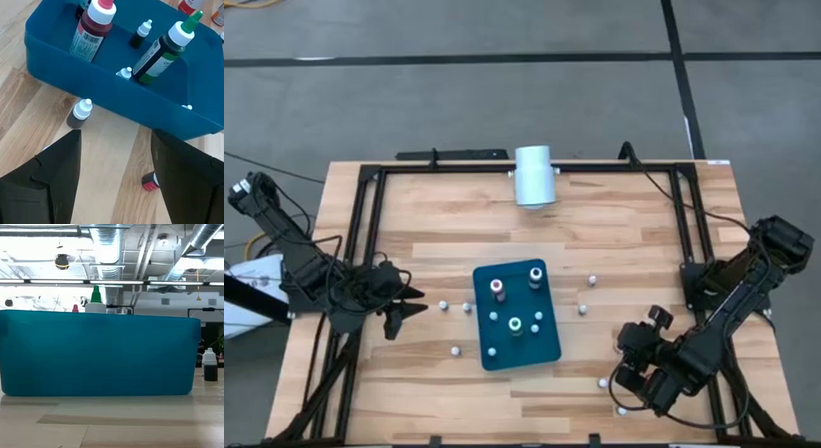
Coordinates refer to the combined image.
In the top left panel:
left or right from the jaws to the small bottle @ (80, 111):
left
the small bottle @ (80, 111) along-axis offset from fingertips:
0.12 m
